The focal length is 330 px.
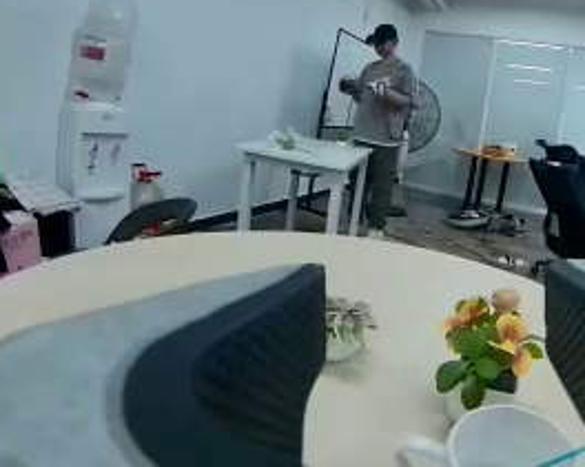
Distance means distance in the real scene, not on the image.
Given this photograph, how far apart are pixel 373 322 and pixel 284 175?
286.1 centimetres

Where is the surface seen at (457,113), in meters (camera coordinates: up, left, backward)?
(1.585, -2.209, -4.055)

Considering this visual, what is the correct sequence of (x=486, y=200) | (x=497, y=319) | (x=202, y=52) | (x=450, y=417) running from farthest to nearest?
1. (x=486, y=200)
2. (x=202, y=52)
3. (x=450, y=417)
4. (x=497, y=319)

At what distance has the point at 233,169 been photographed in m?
2.71

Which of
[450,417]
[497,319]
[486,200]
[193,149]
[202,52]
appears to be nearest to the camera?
[497,319]

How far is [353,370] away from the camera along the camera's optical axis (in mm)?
447

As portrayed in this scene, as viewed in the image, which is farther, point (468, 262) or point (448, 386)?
point (468, 262)

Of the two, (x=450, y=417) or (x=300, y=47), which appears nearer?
(x=450, y=417)

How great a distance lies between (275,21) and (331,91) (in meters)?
0.77

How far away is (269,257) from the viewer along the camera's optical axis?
28.24 inches

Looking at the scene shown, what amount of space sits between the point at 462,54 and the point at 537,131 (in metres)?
1.58

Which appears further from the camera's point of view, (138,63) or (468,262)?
(138,63)

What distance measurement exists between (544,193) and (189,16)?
8.591ft

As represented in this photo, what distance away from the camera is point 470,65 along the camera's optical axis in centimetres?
373.7

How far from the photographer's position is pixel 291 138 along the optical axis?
74.06 inches

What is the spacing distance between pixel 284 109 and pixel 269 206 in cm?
88.0

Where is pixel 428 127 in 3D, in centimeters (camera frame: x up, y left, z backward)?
(100.6, -129.2, -301.3)

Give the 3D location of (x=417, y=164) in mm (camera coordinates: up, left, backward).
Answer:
(941, -1764, -4631)

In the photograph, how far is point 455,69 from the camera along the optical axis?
153.38 inches

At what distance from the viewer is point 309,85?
9.819 ft

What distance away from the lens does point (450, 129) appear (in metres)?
4.17

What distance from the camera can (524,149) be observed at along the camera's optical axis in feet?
11.84

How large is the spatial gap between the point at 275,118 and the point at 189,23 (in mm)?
1099
